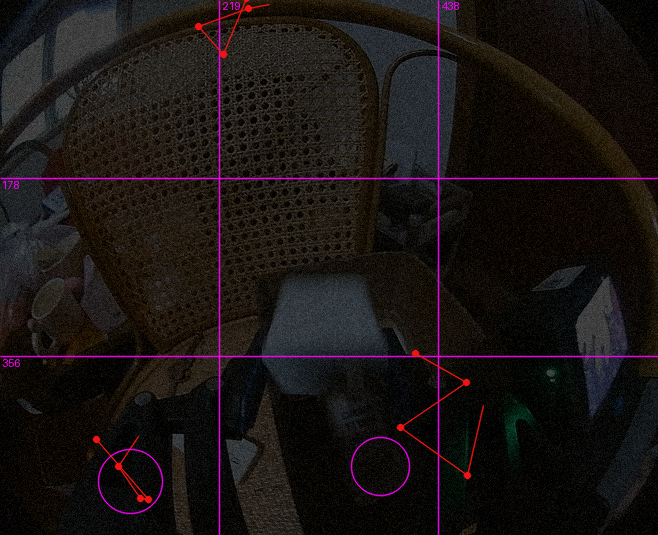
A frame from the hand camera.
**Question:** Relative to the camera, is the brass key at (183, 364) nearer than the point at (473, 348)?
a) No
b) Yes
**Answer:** a

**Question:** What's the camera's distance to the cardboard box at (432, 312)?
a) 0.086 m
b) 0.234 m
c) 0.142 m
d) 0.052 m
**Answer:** b

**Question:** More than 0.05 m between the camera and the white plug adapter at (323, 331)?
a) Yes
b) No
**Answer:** a

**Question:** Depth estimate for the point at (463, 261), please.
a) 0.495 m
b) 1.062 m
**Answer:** b

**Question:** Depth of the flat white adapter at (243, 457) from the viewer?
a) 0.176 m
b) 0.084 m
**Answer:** a

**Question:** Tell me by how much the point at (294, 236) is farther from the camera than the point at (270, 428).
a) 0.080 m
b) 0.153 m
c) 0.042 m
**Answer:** a

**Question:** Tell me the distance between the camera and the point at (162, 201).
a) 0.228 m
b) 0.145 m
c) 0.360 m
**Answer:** a

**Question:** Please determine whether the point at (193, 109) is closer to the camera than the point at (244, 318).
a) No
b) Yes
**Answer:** b

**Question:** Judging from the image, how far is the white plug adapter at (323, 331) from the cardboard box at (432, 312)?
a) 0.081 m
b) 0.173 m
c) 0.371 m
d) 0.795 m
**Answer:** b

